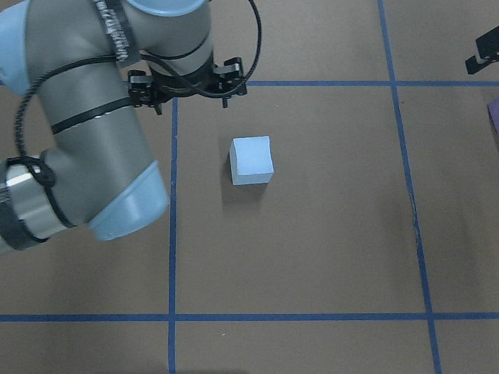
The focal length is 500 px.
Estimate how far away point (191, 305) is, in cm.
76.3
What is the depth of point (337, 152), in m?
0.855
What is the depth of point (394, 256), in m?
0.793
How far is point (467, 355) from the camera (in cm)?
74.2
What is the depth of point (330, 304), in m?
0.767
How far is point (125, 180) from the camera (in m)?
0.416
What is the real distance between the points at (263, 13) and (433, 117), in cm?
36.4
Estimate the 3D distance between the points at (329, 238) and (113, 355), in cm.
38.0
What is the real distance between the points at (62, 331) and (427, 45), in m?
0.815
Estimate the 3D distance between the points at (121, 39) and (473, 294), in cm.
69.6
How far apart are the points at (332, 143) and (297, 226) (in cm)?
16.1
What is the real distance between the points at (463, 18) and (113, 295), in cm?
82.4
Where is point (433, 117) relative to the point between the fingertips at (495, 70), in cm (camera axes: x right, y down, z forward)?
0.7, 5.7, 18.8
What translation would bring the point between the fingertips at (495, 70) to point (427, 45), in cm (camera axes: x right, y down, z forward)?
2.0, -8.1, 23.7
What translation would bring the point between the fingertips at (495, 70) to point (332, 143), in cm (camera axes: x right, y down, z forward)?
-17.9, 10.3, 16.4
